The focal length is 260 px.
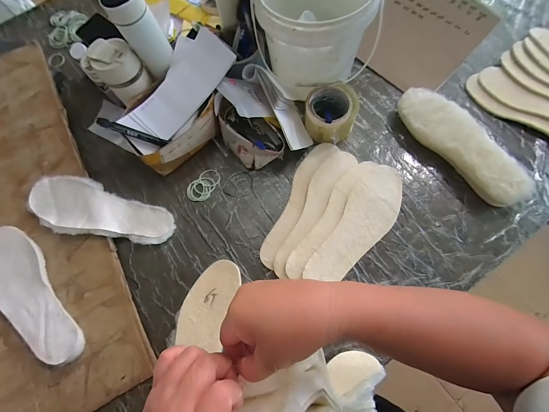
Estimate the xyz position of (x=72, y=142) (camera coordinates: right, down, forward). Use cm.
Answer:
(-44.2, -13.9, 57.5)

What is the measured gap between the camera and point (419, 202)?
50.0 cm

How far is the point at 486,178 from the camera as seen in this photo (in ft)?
1.508

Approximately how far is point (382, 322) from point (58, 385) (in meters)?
0.541

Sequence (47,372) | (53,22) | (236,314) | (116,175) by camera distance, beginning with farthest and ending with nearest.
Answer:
(53,22)
(116,175)
(47,372)
(236,314)

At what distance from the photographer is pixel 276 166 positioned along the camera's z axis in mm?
550

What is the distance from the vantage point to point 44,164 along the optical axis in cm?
55.6

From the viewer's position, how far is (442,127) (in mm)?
494

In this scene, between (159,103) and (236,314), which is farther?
(159,103)

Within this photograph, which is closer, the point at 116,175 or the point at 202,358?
the point at 202,358

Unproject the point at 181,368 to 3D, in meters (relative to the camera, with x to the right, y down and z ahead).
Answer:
(-0.078, 0.137, 0.220)

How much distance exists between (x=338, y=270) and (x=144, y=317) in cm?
36.2

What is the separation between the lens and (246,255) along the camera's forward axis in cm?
49.9

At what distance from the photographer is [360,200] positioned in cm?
49.4

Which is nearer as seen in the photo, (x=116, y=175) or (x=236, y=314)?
(x=236, y=314)

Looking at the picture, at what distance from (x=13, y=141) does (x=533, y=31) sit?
45.15 inches

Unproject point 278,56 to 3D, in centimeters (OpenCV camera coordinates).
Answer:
(0.7, -28.5, 50.0)

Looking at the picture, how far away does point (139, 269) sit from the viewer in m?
0.508

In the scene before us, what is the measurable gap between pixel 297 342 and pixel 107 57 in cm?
56.0

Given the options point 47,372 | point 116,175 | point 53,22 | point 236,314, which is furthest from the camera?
point 53,22

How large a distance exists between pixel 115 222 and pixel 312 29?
0.493 m

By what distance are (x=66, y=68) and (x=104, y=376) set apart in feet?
2.312

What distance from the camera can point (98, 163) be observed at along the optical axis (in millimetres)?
579
